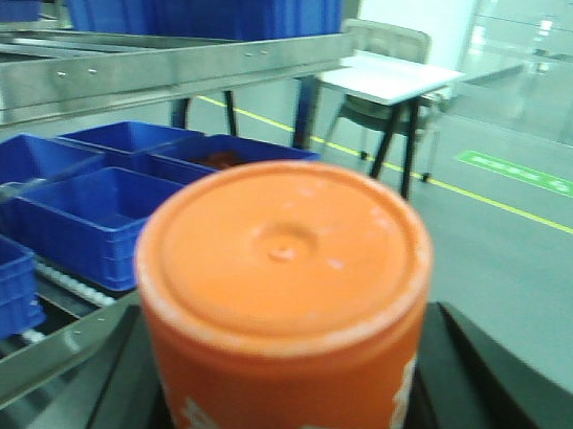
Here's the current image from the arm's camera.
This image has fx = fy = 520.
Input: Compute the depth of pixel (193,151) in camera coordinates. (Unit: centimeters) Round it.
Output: 181 cm
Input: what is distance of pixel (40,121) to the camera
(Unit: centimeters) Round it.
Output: 79 cm
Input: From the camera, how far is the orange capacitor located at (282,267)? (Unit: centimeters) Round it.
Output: 8 cm
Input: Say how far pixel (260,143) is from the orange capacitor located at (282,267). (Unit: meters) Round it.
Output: 1.66 m
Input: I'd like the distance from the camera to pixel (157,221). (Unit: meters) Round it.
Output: 0.09 m
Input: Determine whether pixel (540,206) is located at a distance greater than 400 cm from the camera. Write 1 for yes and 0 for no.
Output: 0
